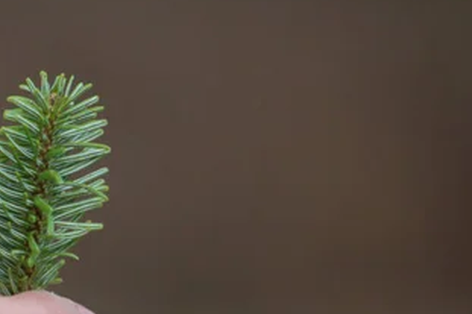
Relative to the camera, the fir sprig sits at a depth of 20.1 centimetres.
